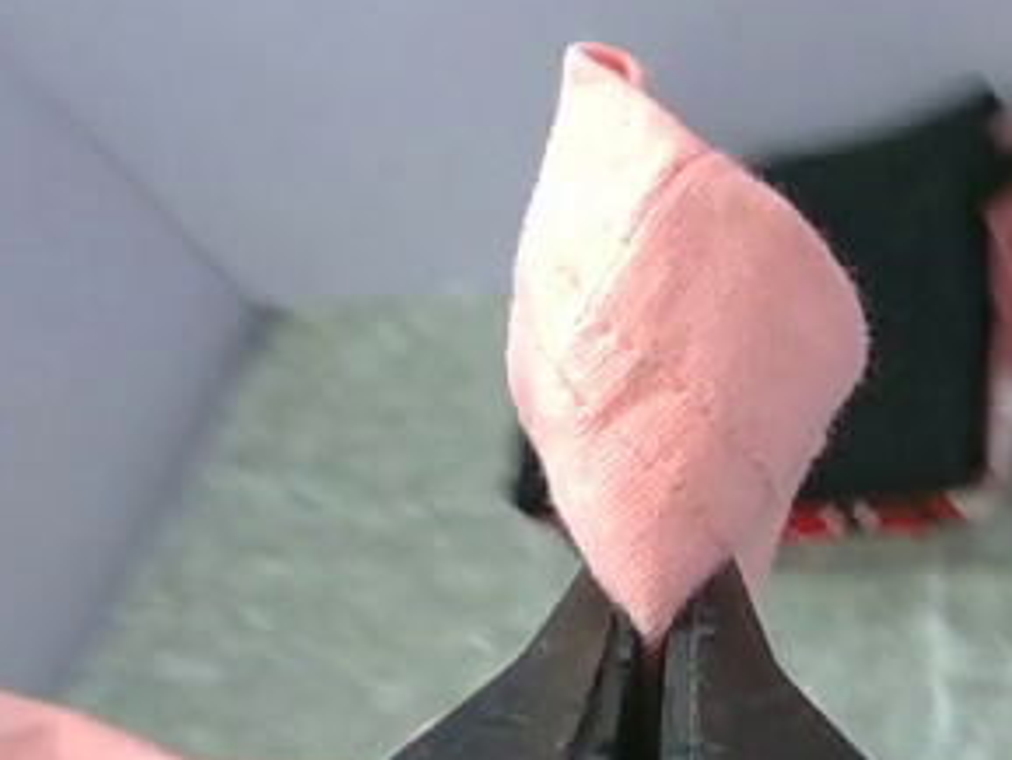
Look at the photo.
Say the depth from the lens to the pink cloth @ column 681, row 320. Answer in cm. 12.5
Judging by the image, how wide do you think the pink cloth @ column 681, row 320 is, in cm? 3.4
